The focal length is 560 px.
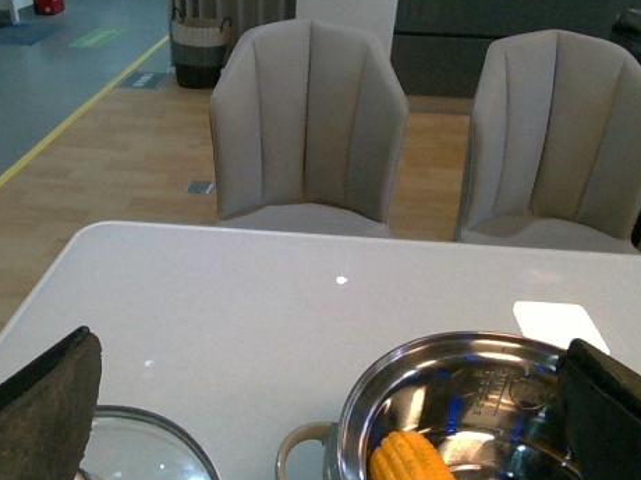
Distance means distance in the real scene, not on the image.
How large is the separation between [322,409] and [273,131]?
102.3cm

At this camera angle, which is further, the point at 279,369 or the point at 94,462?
the point at 279,369

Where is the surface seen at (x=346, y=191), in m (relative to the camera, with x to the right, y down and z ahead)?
(0.068, -0.134, 1.539)

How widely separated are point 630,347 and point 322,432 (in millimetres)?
459

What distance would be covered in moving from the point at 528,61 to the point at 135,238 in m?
1.053

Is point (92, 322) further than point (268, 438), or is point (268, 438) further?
point (92, 322)

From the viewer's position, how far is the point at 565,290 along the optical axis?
2.471 feet

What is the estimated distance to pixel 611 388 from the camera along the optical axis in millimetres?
90

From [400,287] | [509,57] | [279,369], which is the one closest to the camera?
[279,369]

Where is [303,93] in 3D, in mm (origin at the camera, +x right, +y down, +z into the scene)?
(-47, -377, 1432)

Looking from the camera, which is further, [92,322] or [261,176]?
[261,176]

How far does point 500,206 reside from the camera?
5.017 ft

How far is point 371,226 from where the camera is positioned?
1.482 metres

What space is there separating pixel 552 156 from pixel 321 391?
1.147 meters

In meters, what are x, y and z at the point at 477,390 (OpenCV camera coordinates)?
(0.117, 0.113, 0.427)

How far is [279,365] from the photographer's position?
60.2 centimetres

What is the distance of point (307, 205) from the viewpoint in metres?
1.570

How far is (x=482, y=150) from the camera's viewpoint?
54.96 inches

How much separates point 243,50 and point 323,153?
342 mm

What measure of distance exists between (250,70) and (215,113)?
0.452ft

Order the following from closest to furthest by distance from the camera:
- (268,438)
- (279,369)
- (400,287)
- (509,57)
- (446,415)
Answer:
(446,415), (268,438), (279,369), (400,287), (509,57)

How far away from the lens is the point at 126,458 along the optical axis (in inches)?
19.05

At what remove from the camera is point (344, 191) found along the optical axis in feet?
5.047
